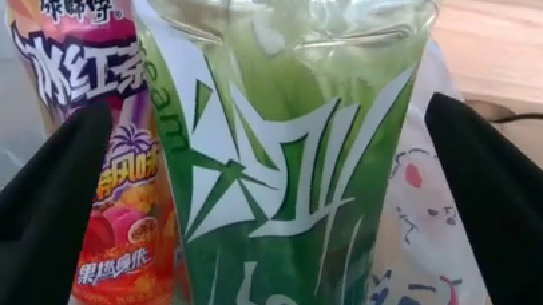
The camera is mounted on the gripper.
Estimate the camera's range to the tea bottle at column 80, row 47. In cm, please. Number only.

13.9

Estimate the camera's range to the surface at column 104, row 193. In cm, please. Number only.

17.8

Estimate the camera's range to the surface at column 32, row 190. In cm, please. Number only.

8.9

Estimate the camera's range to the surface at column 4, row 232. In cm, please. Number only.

8.1

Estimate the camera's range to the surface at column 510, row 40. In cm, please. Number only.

43.1

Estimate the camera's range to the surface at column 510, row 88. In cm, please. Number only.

44.9

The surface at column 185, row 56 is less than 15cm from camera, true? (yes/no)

Yes

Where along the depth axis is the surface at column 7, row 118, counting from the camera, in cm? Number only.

25.4

